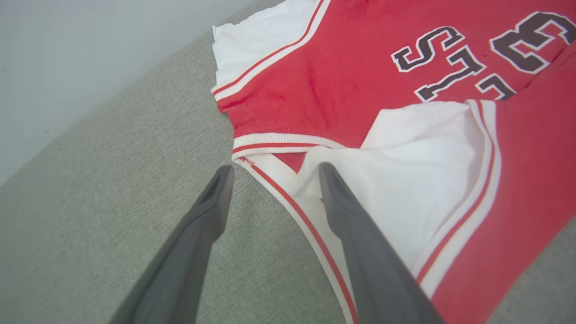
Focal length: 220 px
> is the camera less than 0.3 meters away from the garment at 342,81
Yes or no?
Yes
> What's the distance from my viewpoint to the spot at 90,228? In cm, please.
18.5
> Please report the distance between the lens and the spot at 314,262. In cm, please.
14.0
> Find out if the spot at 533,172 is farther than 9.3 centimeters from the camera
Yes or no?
Yes
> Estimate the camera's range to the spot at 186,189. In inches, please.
7.1
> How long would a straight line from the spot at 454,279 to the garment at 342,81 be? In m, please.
0.156
